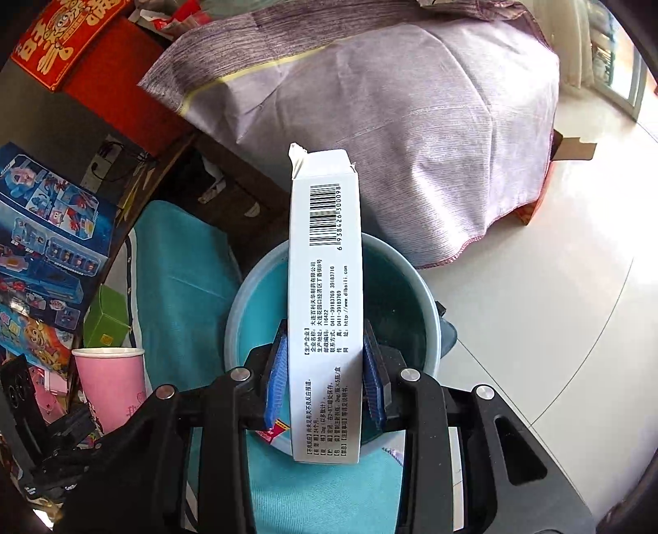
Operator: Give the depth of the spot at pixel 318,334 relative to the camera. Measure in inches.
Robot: 4.2 in.
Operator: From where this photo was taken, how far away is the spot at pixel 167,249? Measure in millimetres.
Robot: 365 mm.
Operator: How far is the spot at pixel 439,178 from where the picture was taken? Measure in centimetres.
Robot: 21.7 cm.
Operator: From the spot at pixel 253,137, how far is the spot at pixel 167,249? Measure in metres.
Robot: 0.233 m.
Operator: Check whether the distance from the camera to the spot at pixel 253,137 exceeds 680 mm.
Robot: No.
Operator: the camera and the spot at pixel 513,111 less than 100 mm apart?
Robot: No.
